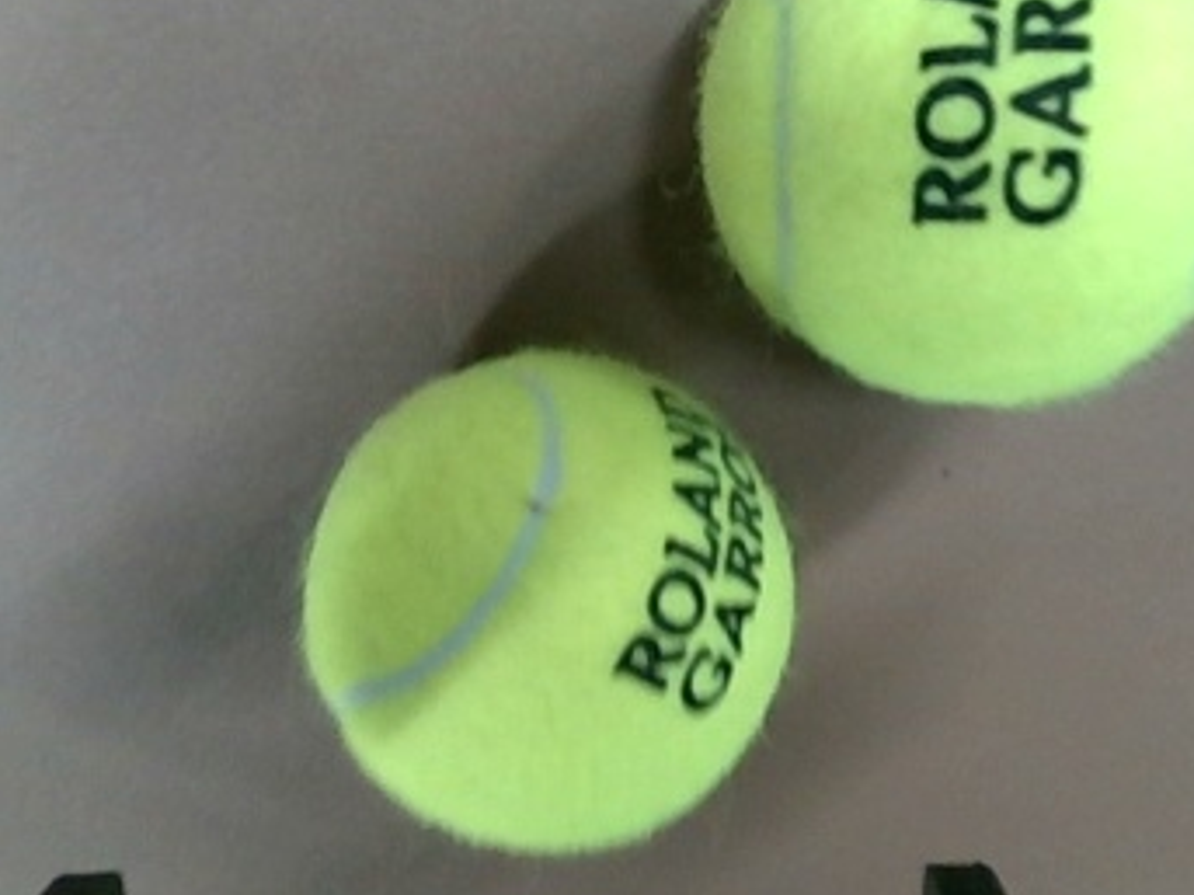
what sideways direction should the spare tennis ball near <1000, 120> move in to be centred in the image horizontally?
left
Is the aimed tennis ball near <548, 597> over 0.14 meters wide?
no
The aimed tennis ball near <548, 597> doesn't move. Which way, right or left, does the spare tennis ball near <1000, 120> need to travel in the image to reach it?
left
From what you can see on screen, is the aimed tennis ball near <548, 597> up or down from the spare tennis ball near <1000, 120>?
down
